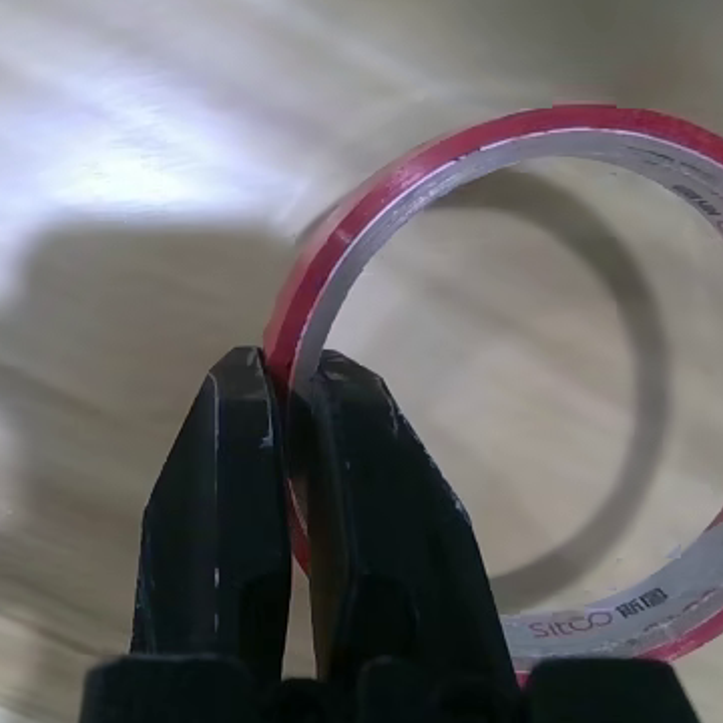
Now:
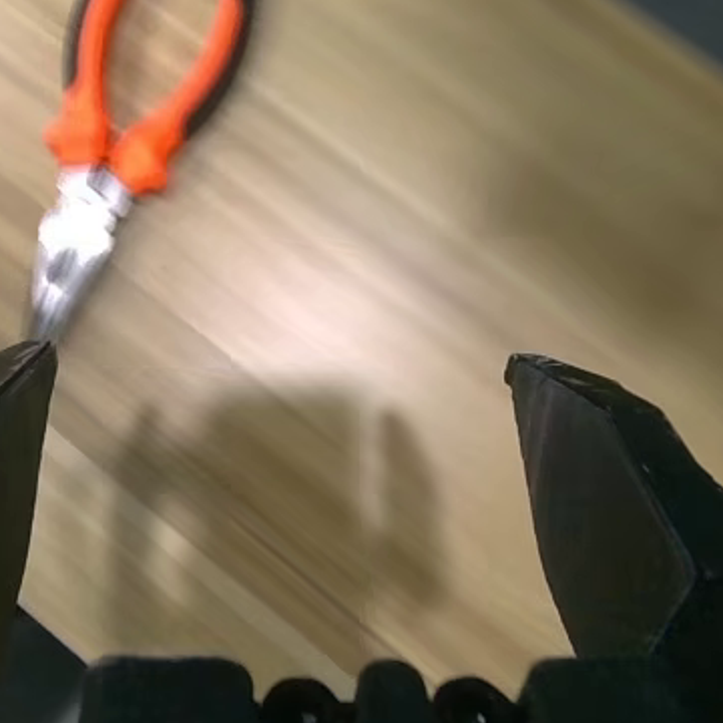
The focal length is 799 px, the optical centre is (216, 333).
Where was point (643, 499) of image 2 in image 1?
on the gripper
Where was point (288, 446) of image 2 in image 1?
[53, 459]
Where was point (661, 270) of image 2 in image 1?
[614, 19]
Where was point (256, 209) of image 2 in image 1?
out of view
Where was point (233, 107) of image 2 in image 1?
out of view
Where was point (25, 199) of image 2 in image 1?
out of view
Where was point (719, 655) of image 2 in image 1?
on the gripper
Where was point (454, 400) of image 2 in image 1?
hidden
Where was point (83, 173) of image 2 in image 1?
out of view
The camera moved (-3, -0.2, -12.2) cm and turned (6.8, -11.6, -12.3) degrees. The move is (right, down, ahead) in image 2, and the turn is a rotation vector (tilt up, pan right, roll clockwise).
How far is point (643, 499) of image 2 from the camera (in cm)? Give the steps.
In image 1: it moves with the camera, so can't triangulate
Depth by eye ≈ 8.8 cm
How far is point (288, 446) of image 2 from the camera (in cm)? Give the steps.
In image 1: (53, 459)
Lens distortion: small
With the camera's turn undone = (53, 459) rotated by (-6.8, 11.6, 12.3) degrees = (181, 533)
Parallax in x = 181 - 288 = -107 px
Pixels from centre = 181 - 216 = -35 px
Depth = (focal length * move right - pixels from centre * move ahead) / parallax = (799 * (-3) - (-35) * (-12.2)) / (-107) = (-2397 - 427) / (-107) = -2824 / (-107) = 26.4 cm
